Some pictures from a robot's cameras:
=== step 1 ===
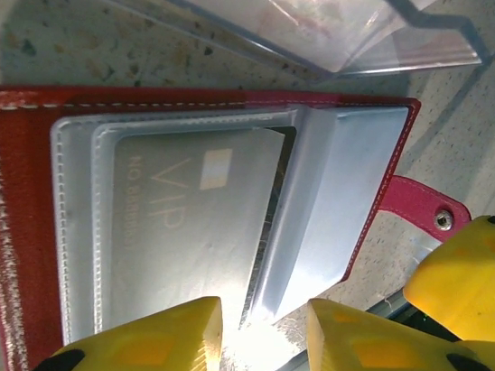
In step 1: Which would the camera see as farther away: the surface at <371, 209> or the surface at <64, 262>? The surface at <371, 209>
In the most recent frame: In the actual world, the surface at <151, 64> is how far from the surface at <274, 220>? 6.3 cm
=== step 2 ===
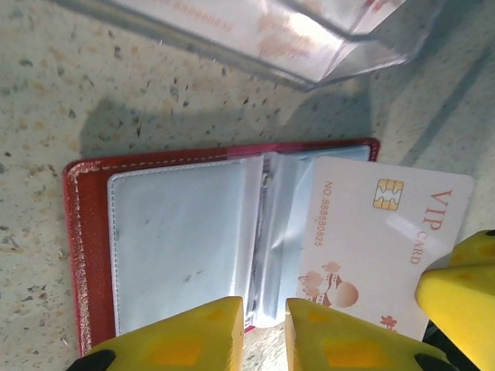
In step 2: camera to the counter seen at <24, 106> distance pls 9.8 cm
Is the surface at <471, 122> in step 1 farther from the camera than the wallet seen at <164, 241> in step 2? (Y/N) Y
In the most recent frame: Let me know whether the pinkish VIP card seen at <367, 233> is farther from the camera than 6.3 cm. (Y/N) Y
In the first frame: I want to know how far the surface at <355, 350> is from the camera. 6.4 cm
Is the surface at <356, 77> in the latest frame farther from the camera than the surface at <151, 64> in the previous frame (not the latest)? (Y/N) Y
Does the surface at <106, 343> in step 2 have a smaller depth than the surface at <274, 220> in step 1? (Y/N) Y
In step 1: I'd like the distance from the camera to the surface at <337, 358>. 6.0 cm
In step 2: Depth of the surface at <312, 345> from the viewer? 6.5 cm
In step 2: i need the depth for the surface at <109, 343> 6.6 cm
